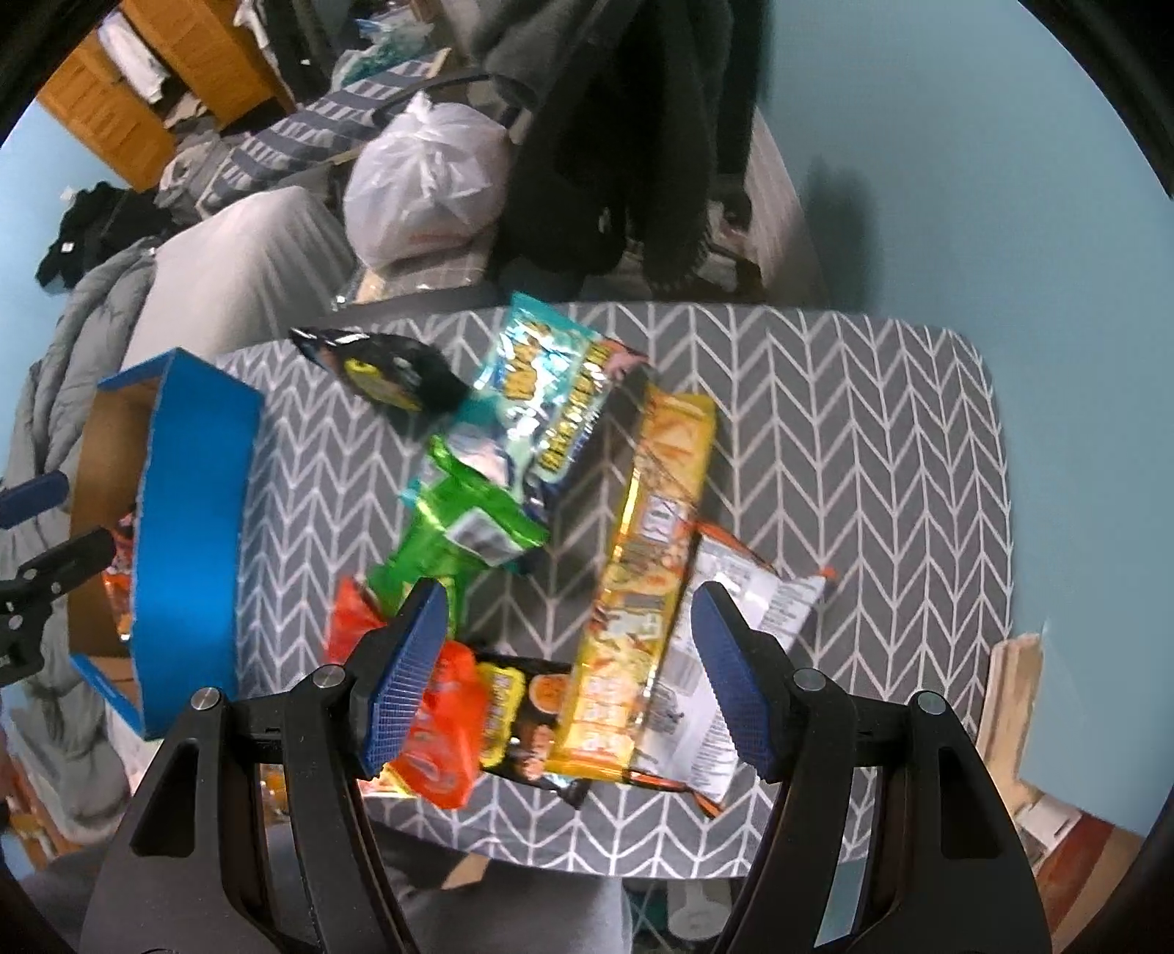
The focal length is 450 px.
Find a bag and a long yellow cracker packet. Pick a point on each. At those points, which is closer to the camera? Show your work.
Bag: at (425, 187), depth ≈ 49.8 cm
Long yellow cracker packet: at (642, 584), depth ≈ 23.0 cm
Compare the depths: 23.0 < 49.8
Closer: long yellow cracker packet
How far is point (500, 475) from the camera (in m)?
0.273
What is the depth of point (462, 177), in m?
0.507
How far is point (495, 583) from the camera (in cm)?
28.5
